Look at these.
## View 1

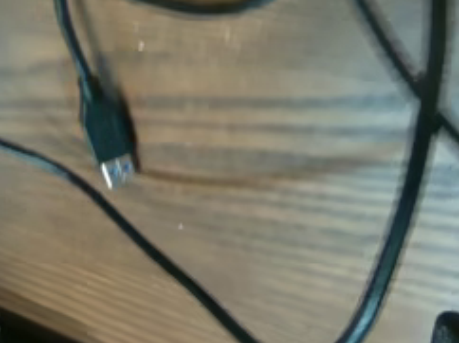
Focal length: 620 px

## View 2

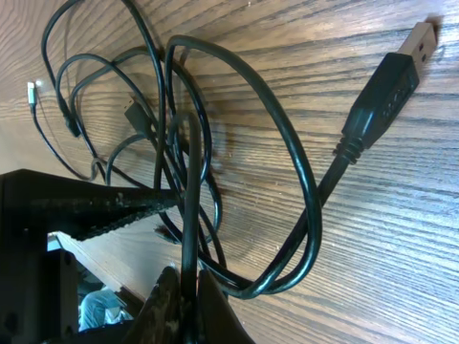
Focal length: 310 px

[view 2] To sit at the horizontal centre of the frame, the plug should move left.
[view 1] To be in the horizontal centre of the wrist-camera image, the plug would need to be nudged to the right.
